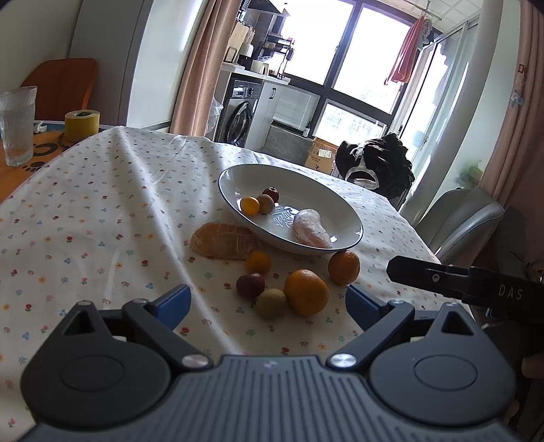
Find the distance between the spot at 366,109 and the camera. Answer: Around 239 cm
How far from the spot at 198,405 is the spot at 366,109? Answer: Around 290 cm
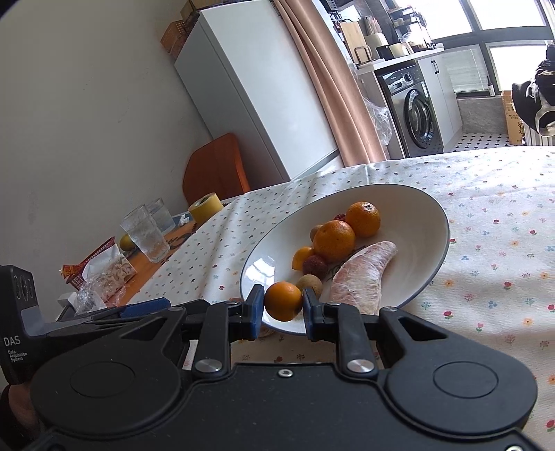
Find the distance between the spot at 169,349 and the camera. Answer: Around 7 cm
How far from the spot at 289,125 is the spot at 169,349? Answer: Around 106 cm
